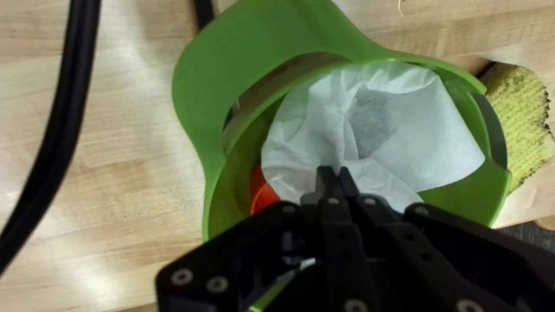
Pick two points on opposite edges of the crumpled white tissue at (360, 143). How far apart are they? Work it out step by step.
Real size ≈ 10.9 cm
Edge pixels: (275, 191), (448, 94)
Size in the image = √((448 − 275)² + (191 − 94)²) = 198 px
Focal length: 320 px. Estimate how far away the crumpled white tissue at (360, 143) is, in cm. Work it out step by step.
Distance = focal length × real size / size in the image = 320 × 10.9 / 198 = 17.6 cm
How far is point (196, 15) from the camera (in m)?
0.200
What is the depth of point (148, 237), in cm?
26.3
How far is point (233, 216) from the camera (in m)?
0.217
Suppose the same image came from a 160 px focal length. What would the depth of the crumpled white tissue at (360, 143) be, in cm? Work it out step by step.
Distance = focal length × real size / size in the image = 160 × 10.9 / 198 = 8.8 cm
